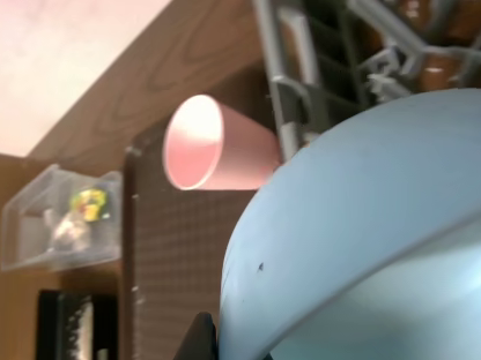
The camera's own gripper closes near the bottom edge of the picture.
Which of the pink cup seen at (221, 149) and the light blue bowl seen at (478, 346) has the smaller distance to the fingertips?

light blue bowl

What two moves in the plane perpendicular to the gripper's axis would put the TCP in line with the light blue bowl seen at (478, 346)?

9.4 cm to the right / 3.0 cm down

